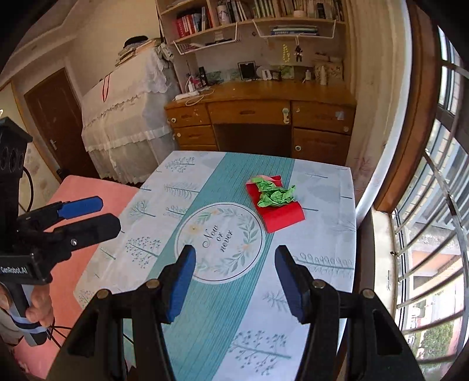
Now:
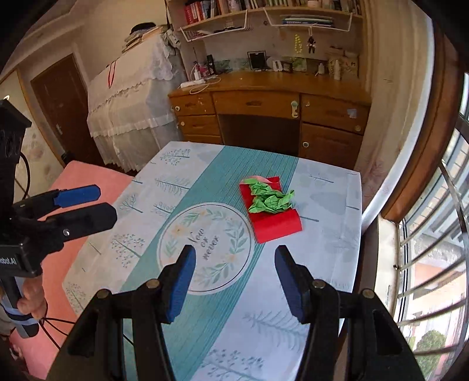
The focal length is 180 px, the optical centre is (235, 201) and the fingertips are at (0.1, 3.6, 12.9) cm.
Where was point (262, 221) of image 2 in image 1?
[269, 213]
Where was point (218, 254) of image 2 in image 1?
[233, 245]
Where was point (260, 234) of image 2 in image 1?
[269, 224]
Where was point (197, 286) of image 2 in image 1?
[217, 276]
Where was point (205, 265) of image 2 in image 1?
[223, 256]
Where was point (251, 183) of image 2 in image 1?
[258, 181]
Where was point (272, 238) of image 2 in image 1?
[280, 228]
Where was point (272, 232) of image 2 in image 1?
[279, 222]
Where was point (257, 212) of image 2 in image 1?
[265, 207]
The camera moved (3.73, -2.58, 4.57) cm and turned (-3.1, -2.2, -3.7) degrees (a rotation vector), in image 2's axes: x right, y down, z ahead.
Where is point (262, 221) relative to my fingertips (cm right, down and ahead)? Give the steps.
Match in image 1: (269, 213)
Lens distortion: small
With the camera's turn undone = (269, 213) rotated by (3.1, 2.2, 3.7) degrees = (276, 206)
Disparity in y = 206 - 221 = -15 px
Pixels from centre = 206 - 201 = 5 px
Depth = (focal length * move down - pixels from centre * move ahead) / disparity = (180 * (-2.58) - 5 * 4.57) / (-15) = (-464.4 - 22.85) / (-15) = -487.25 / (-15) = 32.5 cm
Right of the camera = (x - centre x) * depth / focal length = (262 - 235) * 32.5 / 180 = 4.9 cm
Down from the camera = (y - centre y) * depth / focal length = (221 - 201) * 32.5 / 180 = 3.6 cm
Offset = (right, down, depth) - fingertips = (4.9, 3.6, 32.5) - (0.1, 3.6, 12.9) = (4.8, 0.0, 19.6) cm
Between the fingers? no
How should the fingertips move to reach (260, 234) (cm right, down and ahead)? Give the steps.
Match in image 1: (269, 224)
Lens distortion: small
With the camera's turn undone = (269, 224) rotated by (3.1, 2.2, 3.7) degrees = (275, 217)
Disparity in y = 217 - 234 = -17 px
Pixels from centre = 217 - 201 = 16 px
Depth = (focal length * move down - pixels from centre * move ahead) / disparity = (180 * (-2.58) - 16 * 4.57) / (-17) = (-464.4 - 73.12) / (-17) = -537.52 / (-17) = 31.6 cm
Right of the camera = (x - centre x) * depth / focal length = (260 - 235) * 31.6 / 180 = 4.4 cm
Down from the camera = (y - centre y) * depth / focal length = (234 - 201) * 31.6 / 180 = 5.8 cm
Offset = (right, down, depth) - fingertips = (4.4, 5.8, 31.6) - (0.1, 3.6, 12.9) = (4.3, 2.2, 18.7) cm
Between the fingers? no
